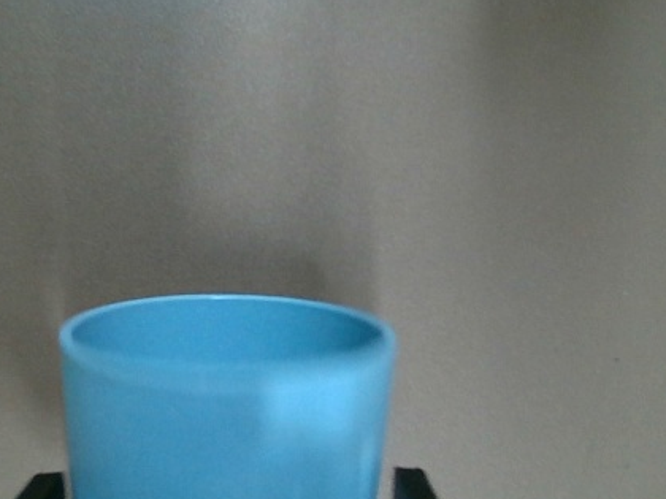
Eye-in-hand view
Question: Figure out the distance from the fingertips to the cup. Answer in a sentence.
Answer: Right now, the cup is 57 mm from the gripper tips.

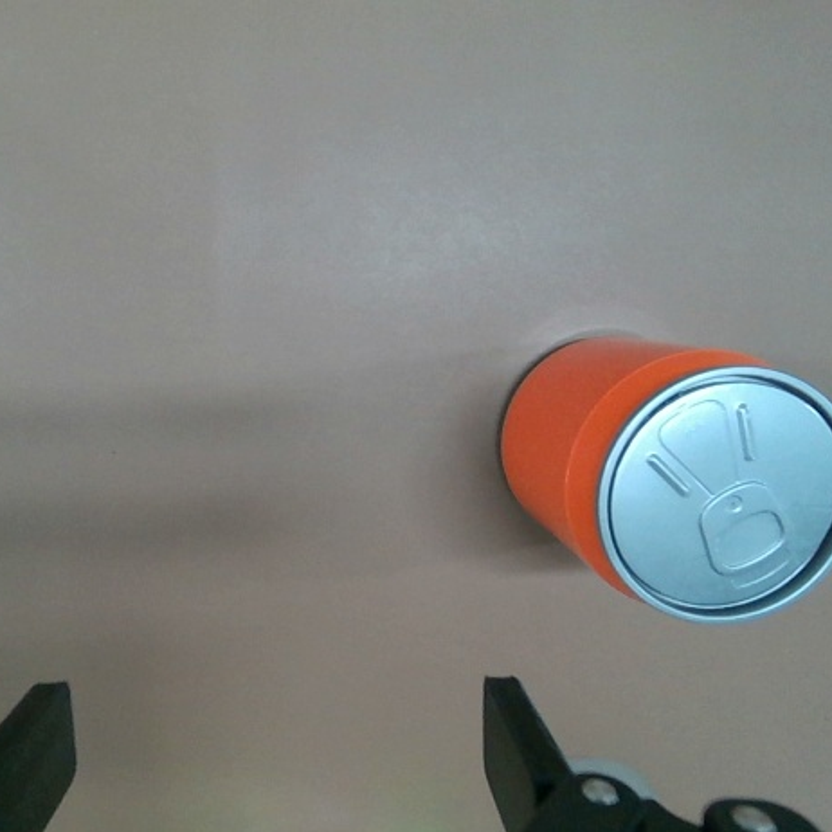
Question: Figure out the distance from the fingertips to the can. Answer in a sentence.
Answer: Right now, the can is 356 mm from the gripper tips.

